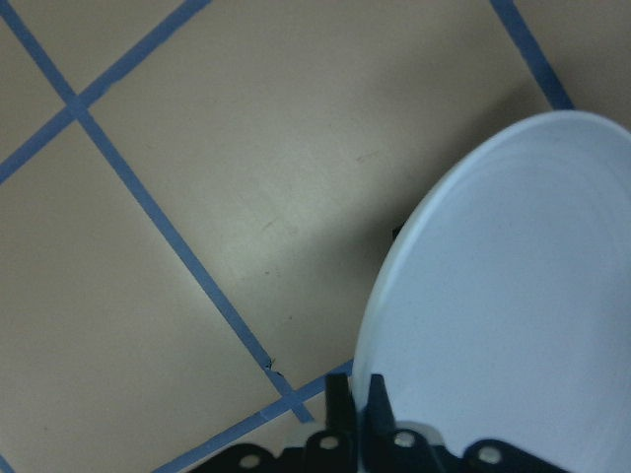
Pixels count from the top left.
* **camera range to the spot at (282, 406):** 31.4 centimetres.
* **the spot at (256, 328) depth estimate:** 30.4 centimetres.
* **viewer distance to the spot at (397, 311):** 19.7 centimetres.
